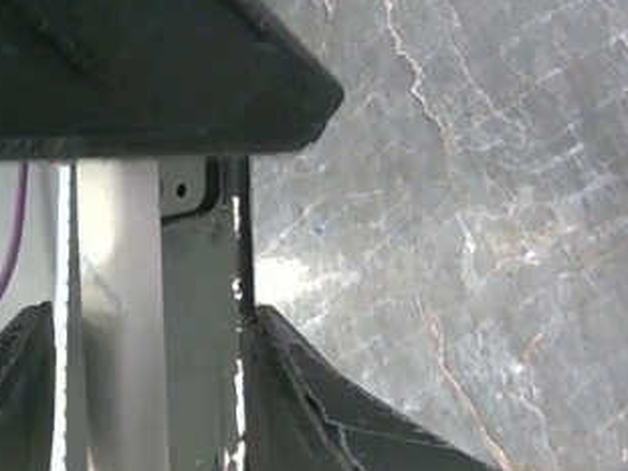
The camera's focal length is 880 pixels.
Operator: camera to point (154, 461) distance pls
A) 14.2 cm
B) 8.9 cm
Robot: A
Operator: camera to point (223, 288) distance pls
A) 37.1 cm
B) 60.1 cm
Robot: A
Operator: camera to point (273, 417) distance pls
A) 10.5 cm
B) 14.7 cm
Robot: A
